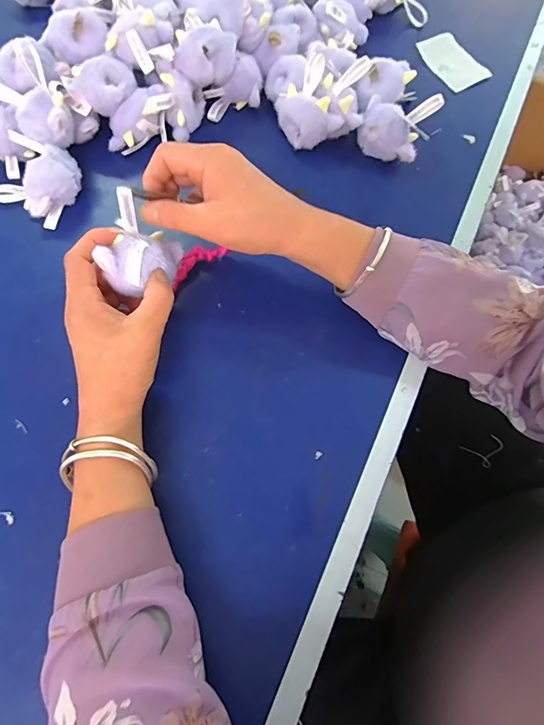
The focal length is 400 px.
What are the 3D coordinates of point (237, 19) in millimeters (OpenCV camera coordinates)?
(-38, -360, 406)

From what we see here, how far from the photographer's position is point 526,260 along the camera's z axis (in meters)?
0.94

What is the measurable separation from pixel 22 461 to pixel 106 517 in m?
0.11

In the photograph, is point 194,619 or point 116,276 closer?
point 194,619

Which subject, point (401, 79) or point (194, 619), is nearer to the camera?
point (194, 619)

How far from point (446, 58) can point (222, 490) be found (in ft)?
1.90

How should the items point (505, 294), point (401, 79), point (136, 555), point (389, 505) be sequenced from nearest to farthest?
point (136, 555)
point (505, 294)
point (401, 79)
point (389, 505)

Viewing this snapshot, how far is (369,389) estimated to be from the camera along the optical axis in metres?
0.37

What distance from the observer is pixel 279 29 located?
0.44 metres

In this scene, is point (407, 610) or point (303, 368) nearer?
point (303, 368)

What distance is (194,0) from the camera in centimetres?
42.1

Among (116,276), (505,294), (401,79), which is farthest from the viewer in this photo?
(401,79)

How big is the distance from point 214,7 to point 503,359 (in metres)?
0.43

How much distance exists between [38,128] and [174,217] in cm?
20.3

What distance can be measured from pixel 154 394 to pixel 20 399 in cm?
11.6

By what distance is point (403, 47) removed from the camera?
0.55 metres

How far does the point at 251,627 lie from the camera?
0.956 feet

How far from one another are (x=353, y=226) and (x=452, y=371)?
0.15 m

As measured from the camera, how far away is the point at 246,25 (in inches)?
16.41

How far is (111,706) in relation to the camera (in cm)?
21.7

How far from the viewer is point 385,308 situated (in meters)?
0.34

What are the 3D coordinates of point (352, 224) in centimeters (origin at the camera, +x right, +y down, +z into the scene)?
(6.2, -11.1, 32.6)

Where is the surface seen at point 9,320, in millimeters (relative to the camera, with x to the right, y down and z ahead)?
(-243, -39, 349)
